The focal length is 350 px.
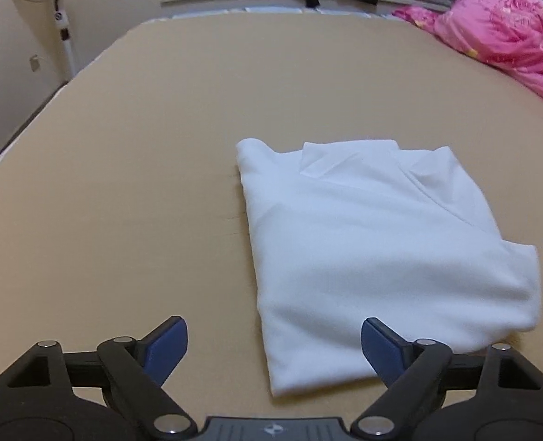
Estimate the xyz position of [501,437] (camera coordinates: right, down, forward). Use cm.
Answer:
(4.4, 4.1, 4.5)

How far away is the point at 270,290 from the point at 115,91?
64.4 cm

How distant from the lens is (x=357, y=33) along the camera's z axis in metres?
1.05

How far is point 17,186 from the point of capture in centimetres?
42.9

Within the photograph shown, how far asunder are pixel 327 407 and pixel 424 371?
172mm

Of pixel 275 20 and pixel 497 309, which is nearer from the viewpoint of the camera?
pixel 497 309

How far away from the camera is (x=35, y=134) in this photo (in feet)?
1.82

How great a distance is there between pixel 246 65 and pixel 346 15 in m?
0.92

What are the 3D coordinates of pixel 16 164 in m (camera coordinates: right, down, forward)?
(-0.447, -0.105, 0.480)

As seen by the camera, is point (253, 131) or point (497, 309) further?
point (253, 131)

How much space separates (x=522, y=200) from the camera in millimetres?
404

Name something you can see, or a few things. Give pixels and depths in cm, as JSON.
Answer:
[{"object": "white garment", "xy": [376, 248], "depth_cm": 25.9}]

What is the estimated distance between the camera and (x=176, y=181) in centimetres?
41.8

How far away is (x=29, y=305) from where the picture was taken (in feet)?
0.92

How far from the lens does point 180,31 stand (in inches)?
42.72

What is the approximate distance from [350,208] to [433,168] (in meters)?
0.12

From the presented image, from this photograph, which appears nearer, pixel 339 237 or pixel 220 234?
pixel 339 237

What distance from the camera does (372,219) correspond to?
0.29m
